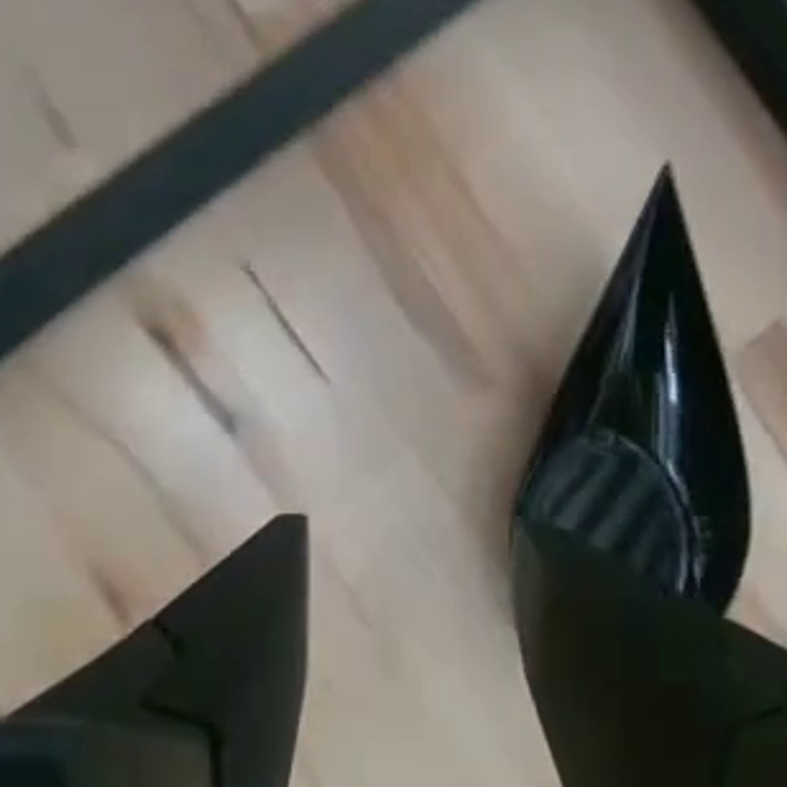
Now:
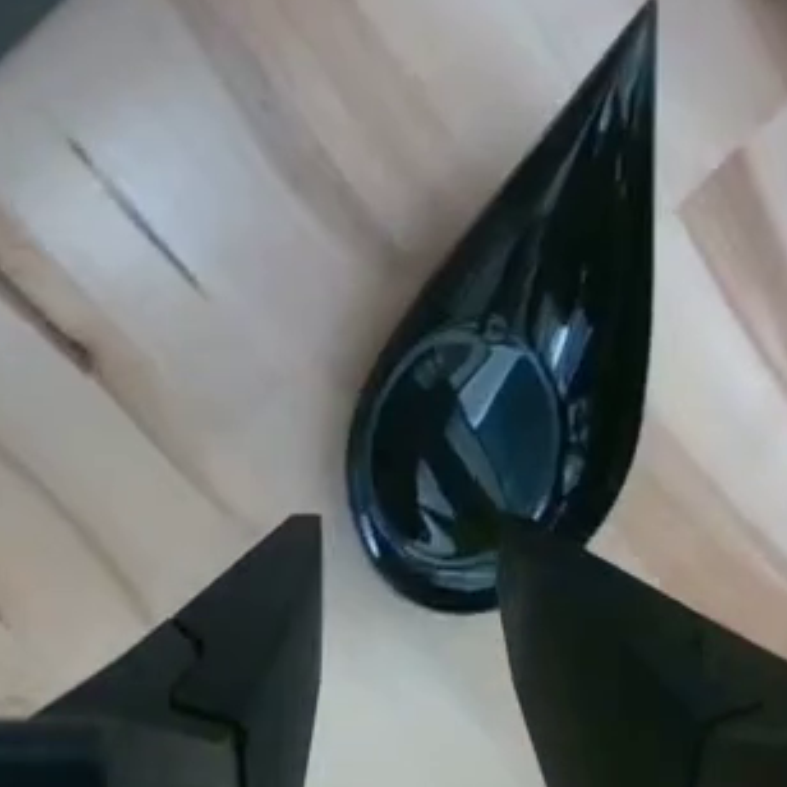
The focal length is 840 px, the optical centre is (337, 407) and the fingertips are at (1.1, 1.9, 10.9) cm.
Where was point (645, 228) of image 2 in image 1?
[717, 363]
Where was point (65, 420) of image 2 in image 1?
[209, 471]
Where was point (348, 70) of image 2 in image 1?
[460, 238]
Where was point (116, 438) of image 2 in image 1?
[247, 490]
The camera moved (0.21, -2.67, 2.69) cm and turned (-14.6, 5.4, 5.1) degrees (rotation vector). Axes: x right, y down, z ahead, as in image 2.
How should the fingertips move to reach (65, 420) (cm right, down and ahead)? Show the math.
Match in image 1: (209, 471)
Lens distortion: small
With the camera's turn undone = (209, 471) rotated by (14.6, -5.4, -5.1) degrees = (121, 270)
Disparity in y = 270 - 420 = -150 px
Pixels from centre = 270 - 407 = -137 px
Depth = (focal length · move down - pixels from centre · move ahead) / disparity = (840 · (-2.67) - (-137) · 2.69) / (-150) = (-2242.8 - (-368.53)) / (-150) = -1874.27 / (-150) = 12.5 cm
Right of the camera = (x - centre x) · depth / focal length = (65 - 337) · 12.5 / 840 = -4.0 cm
Down from the camera = (y - centre y) · depth / focal length = (420 - 407) · 12.5 / 840 = 0.2 cm
Offset = (right, down, depth) - fingertips = (-4.0, 0.2, 12.5) - (1.1, 1.9, 10.9) = (-5.1, -1.7, 1.6) cm
Between the fingers? no
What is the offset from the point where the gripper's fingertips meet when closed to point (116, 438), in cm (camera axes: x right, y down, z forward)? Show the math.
Match in image 1: (247, 490)
Lens distortion: small
With the camera's turn undone = (247, 490) rotated by (14.6, -5.4, -5.1) degrees = (163, 286)
Disparity in y = 286 - 438 = -152 px
Pixels from centre = 286 - 407 = -121 px
Depth = (focal length · move down - pixels from centre · move ahead) / disparity = (840 · (-2.67) - (-121) · 2.69) / (-152) = (-2242.8 - (-325.49)) / (-152) = -1917.31 / (-152) = 12.6 cm
Right of the camera = (x - centre x) · depth / focal length = (116 - 337) · 12.6 / 840 = -3.3 cm
Down from the camera = (y - centre y) · depth / focal length = (438 - 407) · 12.6 / 840 = 0.5 cm
Offset = (right, down, depth) - fingertips = (-3.3, 0.5, 12.6) - (1.1, 1.9, 10.9) = (-4.4, -1.4, 1.7) cm
Between the fingers? no
